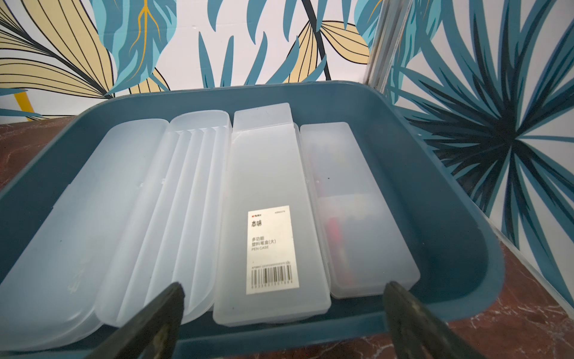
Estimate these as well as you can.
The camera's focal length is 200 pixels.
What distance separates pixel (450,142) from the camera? 318 mm.
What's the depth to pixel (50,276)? 136 mm.
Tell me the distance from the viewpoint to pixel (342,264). 164 mm.
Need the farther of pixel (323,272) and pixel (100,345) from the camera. Pixel (323,272).
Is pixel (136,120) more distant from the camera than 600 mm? Nope.
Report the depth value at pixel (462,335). 161 mm.
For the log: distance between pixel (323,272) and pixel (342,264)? 42 mm.
